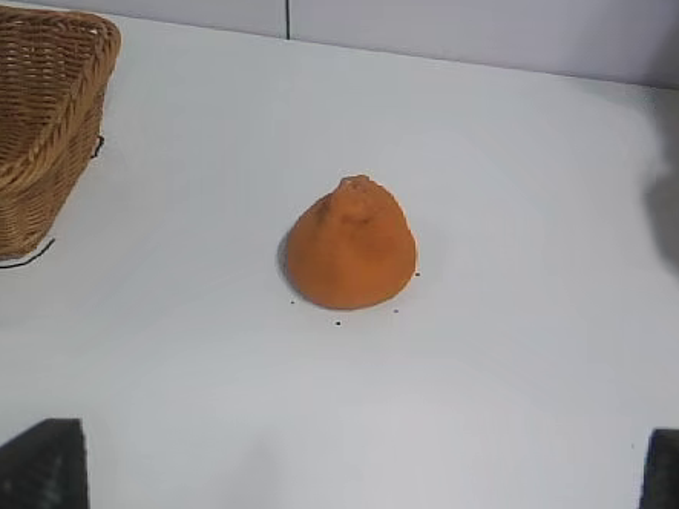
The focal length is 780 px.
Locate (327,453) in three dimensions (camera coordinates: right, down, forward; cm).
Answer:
(-0.6, 10.3, 40.5)

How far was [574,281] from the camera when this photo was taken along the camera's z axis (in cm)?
49.8

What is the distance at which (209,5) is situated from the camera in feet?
2.403

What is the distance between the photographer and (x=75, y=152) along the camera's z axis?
1.794ft

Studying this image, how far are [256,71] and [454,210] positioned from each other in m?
0.243

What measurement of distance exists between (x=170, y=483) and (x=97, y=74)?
28.7 cm

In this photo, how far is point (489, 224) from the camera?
1.772 ft

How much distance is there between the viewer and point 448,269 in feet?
1.667

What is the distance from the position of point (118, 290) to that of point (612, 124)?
0.404 m

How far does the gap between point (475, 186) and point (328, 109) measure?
14.9 centimetres

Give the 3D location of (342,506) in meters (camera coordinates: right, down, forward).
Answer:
(0.002, 0.123, 0.382)

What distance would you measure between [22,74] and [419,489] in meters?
0.418

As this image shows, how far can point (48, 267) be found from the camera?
507 millimetres

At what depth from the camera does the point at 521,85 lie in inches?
26.64

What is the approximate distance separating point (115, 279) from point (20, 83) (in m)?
0.193

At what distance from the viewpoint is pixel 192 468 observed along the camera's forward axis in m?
0.399

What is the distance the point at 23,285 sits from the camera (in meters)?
0.495

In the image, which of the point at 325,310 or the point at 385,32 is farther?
the point at 385,32

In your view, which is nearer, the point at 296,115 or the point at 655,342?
the point at 655,342

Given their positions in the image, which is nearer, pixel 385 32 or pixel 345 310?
pixel 345 310

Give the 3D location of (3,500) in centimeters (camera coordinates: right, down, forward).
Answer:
(-4.0, 2.9, 9.5)
